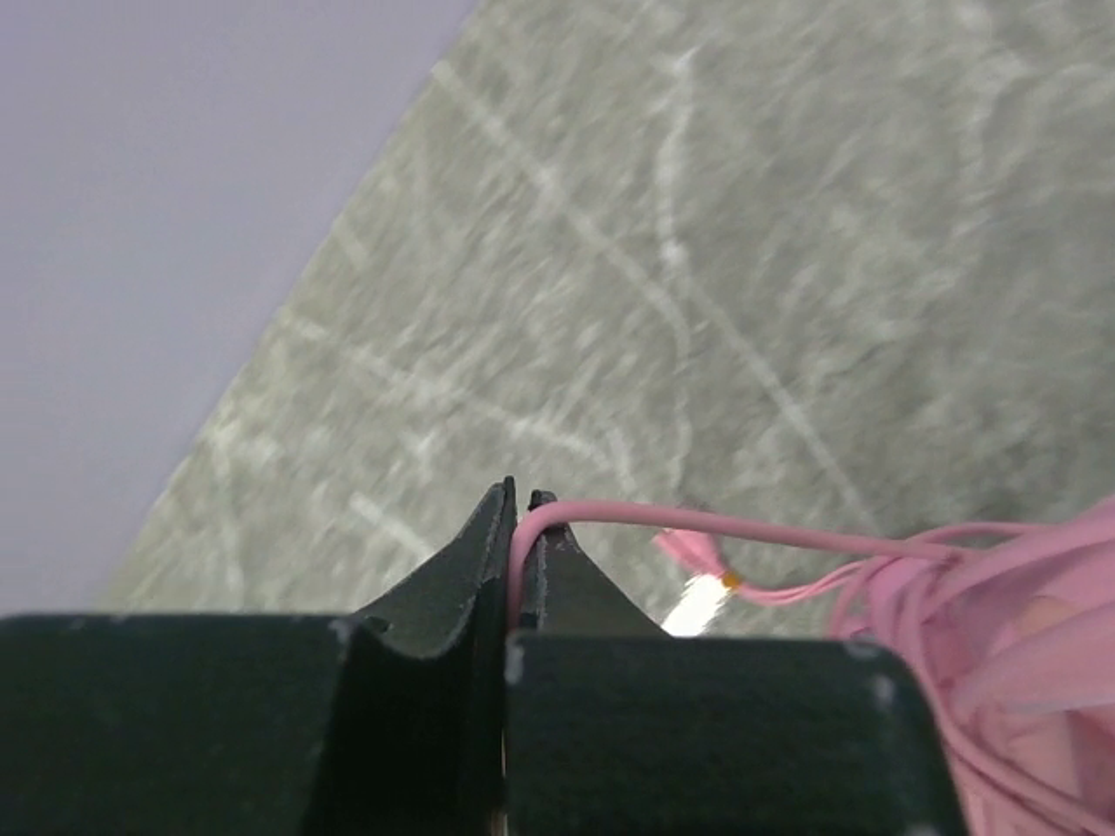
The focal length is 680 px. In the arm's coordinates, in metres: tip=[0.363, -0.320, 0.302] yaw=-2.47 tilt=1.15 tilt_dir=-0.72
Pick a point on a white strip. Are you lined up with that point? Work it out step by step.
White strip: pixel (706, 596)
Where the gripper would land if it went straight down: (725, 558)
Offset right in the image ≈ -0.012 m
Offset up in the image ≈ -0.022 m
Image right, in the arm's axes = (cos(yaw), sin(yaw)) = (cos(-2.47), sin(-2.47)) = (-0.783, -0.622)
Image up, in the arm's axes = (-sin(yaw), cos(yaw)) = (0.622, -0.783)
Move = offset right · image right + offset up · image up = -0.012 · (-0.783, -0.622) + (-0.022) · (0.622, -0.783) = (-0.004, 0.025) m
Target = tip + move = (0.363, -0.320) + (-0.004, 0.025) = (0.359, -0.295) m
Distance to move = √((-0.004)² + 0.025²) = 0.025 m
Lined up (within 0.02 m)? 0.025 ≥ 0.02, so no
